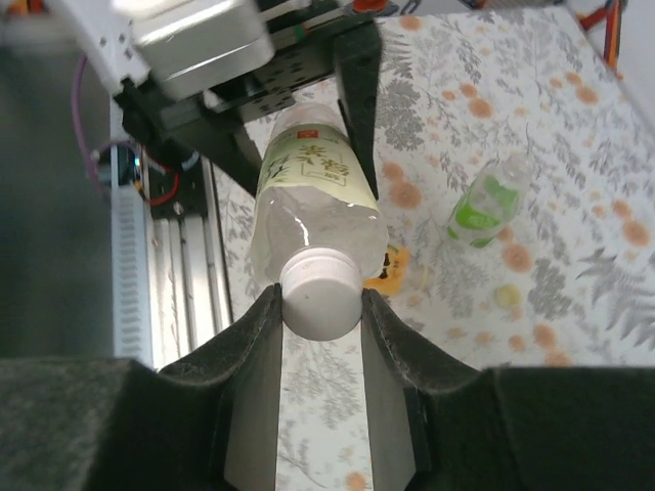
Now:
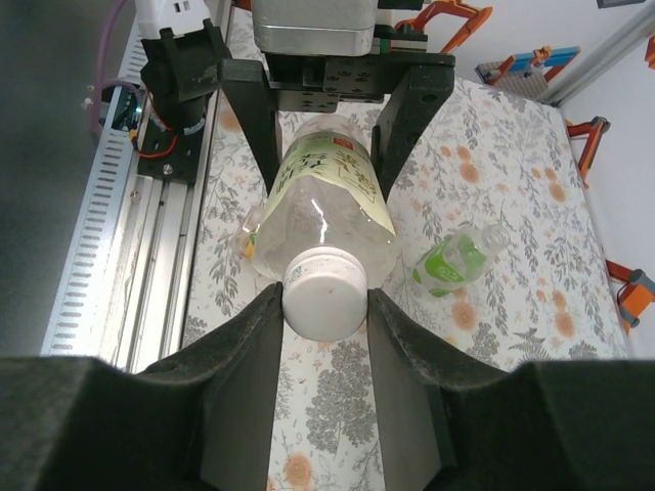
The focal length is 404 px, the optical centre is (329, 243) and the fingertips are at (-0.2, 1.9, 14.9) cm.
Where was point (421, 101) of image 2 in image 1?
[358, 67]
